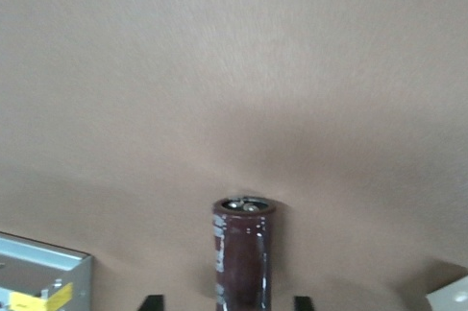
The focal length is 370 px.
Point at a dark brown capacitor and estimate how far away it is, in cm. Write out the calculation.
Pixel: (243, 267)
Opposite edges: (215, 267), (271, 267)
Size in the image = 271 - 215 = 56 px
Actual size: about 2.5 cm
Distance = focal length * actual size / size in the image = 370 * 2.5 / 56 = 16.5 cm
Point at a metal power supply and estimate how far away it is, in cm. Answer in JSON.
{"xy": [9, 289], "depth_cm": 17.5}
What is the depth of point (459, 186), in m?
0.163
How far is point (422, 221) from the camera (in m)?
0.170
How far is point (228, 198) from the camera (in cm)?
18.0
